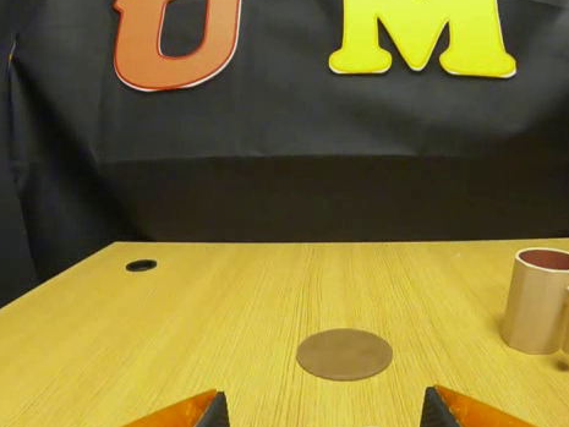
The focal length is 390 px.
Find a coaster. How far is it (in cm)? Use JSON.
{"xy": [344, 355], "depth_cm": 34.8}
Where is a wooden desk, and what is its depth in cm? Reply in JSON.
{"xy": [186, 327], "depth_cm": 39.6}
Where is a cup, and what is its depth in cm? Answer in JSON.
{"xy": [548, 301], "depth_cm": 31.0}
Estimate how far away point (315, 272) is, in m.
0.572
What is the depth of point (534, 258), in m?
0.369
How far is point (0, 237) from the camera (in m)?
0.541
